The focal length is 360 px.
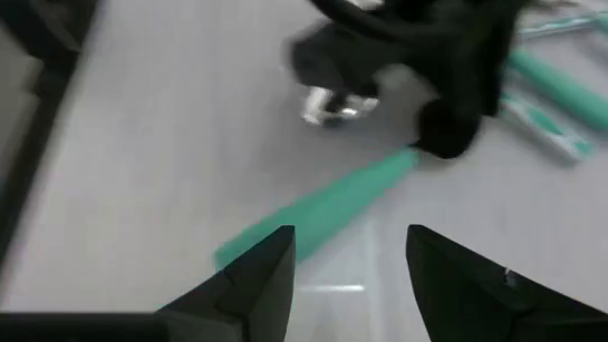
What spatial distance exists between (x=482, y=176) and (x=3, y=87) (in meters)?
0.27

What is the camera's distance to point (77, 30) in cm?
20.8

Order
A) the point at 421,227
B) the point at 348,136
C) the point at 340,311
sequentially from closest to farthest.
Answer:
the point at 421,227
the point at 340,311
the point at 348,136

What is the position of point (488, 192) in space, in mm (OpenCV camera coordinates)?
(103, 12, 198)

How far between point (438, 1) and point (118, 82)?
0.577 ft

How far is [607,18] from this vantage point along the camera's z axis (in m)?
0.27

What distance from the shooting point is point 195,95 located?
0.695 ft

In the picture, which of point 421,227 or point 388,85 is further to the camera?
point 388,85

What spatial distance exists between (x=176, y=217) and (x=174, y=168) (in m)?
0.03

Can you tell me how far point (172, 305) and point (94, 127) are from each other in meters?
0.17

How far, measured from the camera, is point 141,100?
20.7 cm

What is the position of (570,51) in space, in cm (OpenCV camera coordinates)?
(19.7, -8.8, 25.9)

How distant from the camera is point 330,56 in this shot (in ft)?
0.48

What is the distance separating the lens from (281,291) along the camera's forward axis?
83 millimetres

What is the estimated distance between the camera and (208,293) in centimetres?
6.5

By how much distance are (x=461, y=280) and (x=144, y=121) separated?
7.17 inches

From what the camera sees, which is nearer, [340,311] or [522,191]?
[340,311]

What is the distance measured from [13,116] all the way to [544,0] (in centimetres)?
37.1

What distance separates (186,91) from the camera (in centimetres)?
21.3

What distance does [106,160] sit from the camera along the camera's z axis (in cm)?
18.8

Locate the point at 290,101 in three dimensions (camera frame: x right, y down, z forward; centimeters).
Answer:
(-0.8, -4.1, 21.5)

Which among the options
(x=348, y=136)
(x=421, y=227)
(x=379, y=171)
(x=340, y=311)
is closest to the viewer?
(x=421, y=227)
